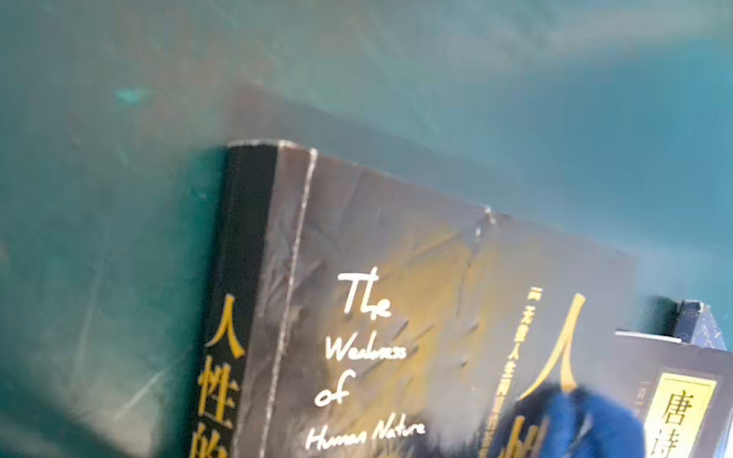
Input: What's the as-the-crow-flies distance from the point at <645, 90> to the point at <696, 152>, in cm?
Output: approximately 9.0 centimetres
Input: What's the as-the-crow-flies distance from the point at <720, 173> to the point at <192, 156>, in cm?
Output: approximately 36.2 centimetres
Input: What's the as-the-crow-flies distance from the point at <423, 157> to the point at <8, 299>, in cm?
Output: approximately 9.9 centimetres
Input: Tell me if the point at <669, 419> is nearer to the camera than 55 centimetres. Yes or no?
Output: yes
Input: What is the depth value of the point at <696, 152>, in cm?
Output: approximately 32.0 centimetres
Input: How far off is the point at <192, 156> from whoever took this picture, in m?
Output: approximately 0.083 metres
